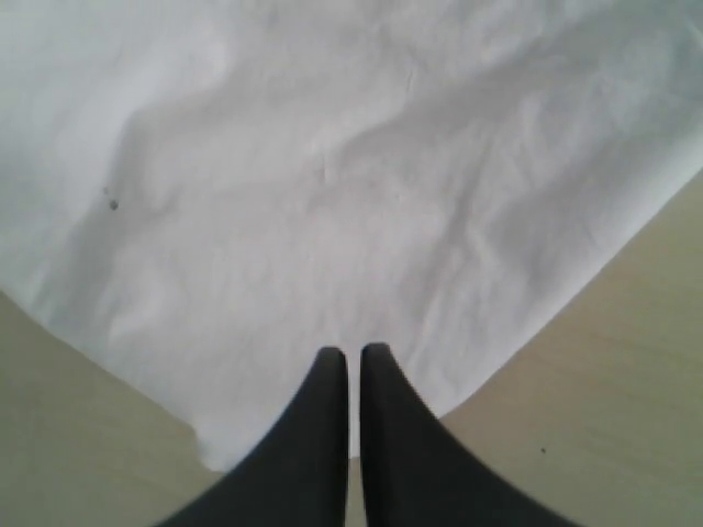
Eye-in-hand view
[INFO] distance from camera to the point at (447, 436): 8.1 centimeters.
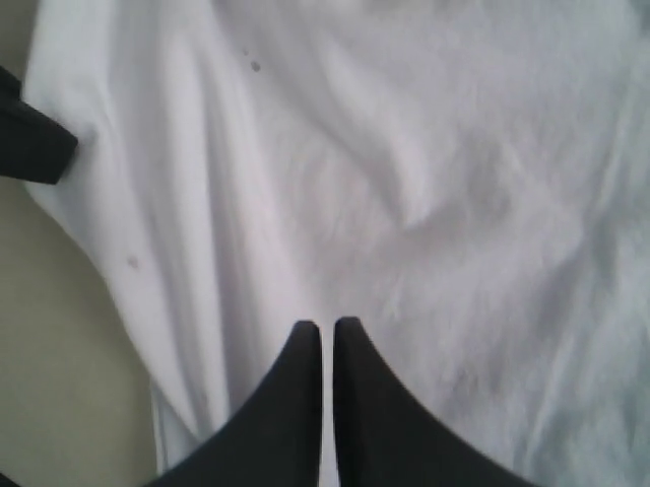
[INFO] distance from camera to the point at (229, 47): 21.0 centimeters.
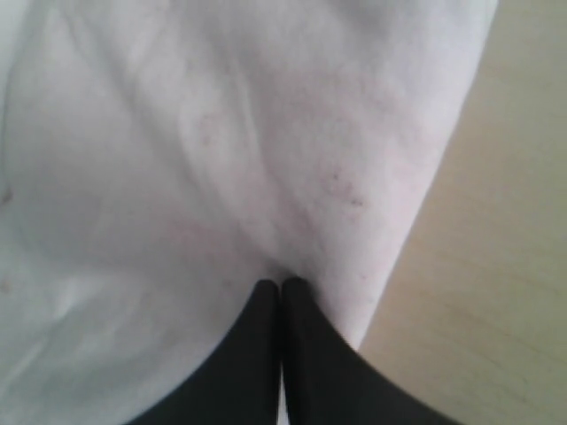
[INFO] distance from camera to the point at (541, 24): 12.3 centimeters.
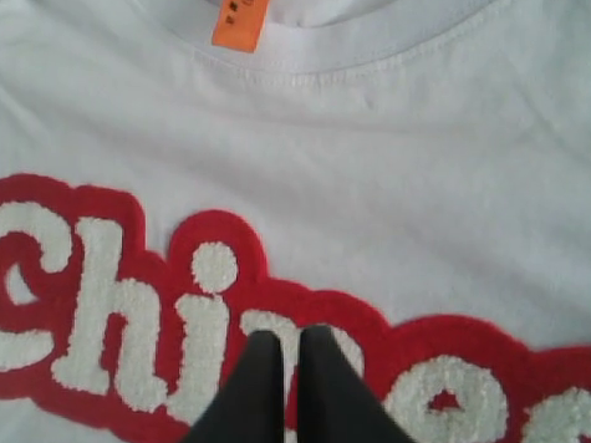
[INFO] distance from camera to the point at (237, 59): 19.7 centimeters.
